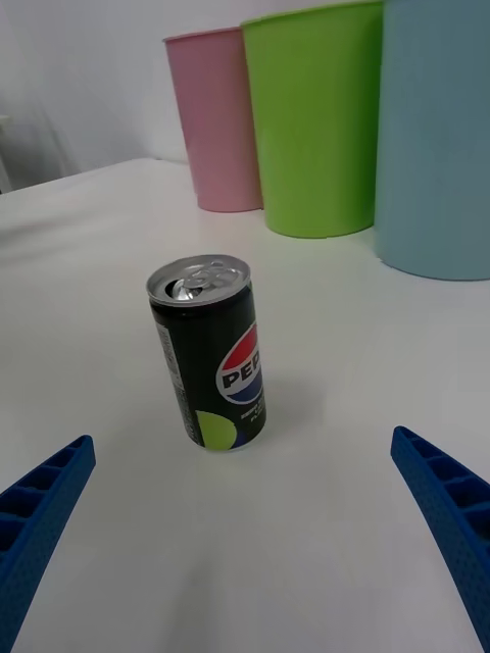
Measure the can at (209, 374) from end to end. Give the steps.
Real size ≈ 11.2 cm
Edges: (195, 257), (218, 449)
Apparent size = sqrt((218 - 195)^2 + (449 - 257)^2) = 193 px
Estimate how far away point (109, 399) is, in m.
0.288
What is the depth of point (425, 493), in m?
0.116
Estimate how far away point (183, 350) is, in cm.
19.7
